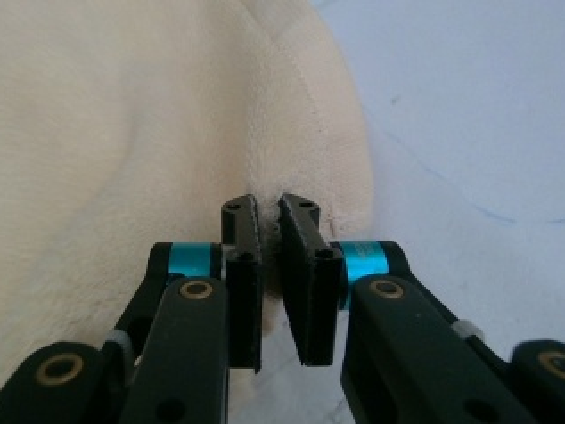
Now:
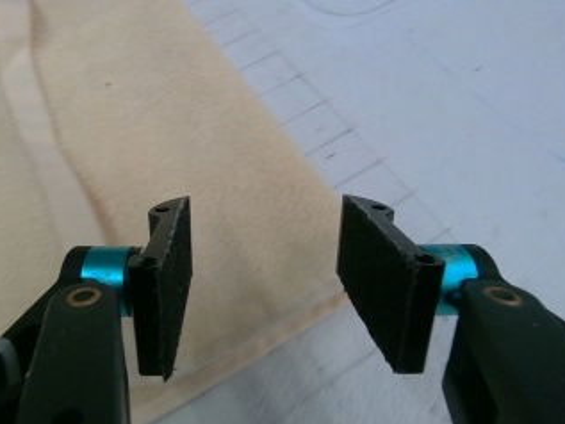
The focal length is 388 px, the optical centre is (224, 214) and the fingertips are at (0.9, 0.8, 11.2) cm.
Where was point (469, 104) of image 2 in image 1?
[384, 146]
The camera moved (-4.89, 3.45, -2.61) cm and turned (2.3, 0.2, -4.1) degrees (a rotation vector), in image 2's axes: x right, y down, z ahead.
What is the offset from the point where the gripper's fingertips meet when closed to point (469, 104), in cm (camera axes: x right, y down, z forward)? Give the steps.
Same point in image 1: (384, 146)
Lens distortion: small
Without the rotation = (384, 146) rotated by (-2.3, -0.2, 4.1) degrees = (385, 173)
Disparity in x = 385 − 469 = -84 px
Pixels from centre = 385 − 224 = 161 px
Depth = (focal length × move right − pixels from centre × move ahead) / disparity = (388 × (-4.89) − 161 × (-2.61)) / (-84) = (-1897.32 − (-420.21)) / (-84) = -1477.11 / (-84) = 17.6 cm
Right of the camera = (x − centre x) × depth / focal length = (469 − 224) × 17.6 / 388 = 11.1 cm
Down from the camera = (y − centre y) × depth / focal length = (104 − 214) × 17.6 / 388 = -5.0 cm
From the fingertips = (right, down, depth) − fingertips = (11.1, -5.0, 17.6) − (0.9, 0.8, 11.2) = (10.2, -5.8, 6.4) cm
Would closing now pinch that exact spot? no
